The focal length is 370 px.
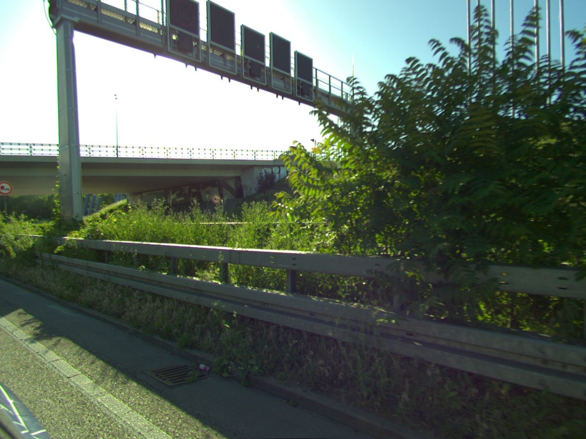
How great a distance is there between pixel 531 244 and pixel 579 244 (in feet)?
1.05

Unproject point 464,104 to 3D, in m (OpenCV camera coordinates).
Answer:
(1.18, -0.77, 2.49)

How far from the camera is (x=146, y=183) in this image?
4747 centimetres

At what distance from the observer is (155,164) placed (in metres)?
36.8

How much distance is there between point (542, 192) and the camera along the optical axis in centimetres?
240

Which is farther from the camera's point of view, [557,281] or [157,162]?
[157,162]

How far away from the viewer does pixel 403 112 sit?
2794 millimetres

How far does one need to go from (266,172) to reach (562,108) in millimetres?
36522

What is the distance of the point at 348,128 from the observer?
3243 mm

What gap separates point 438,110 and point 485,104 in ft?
1.10

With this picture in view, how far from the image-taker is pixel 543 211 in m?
2.58

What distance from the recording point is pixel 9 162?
106ft

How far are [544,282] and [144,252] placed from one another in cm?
555

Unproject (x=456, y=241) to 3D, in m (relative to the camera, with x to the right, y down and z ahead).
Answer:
(1.05, 0.14, 2.33)

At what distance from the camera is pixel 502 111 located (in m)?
2.59

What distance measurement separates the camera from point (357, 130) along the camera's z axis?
3.14m

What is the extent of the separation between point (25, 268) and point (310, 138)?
9.79 m

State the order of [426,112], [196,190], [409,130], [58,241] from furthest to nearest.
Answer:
[196,190] → [58,241] → [409,130] → [426,112]

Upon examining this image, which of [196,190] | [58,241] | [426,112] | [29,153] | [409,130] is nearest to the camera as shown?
[426,112]

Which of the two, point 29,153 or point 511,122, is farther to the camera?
point 29,153

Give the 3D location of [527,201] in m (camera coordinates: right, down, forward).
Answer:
(1.57, -0.12, 2.42)

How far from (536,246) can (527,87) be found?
101 cm

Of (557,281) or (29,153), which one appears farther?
(29,153)
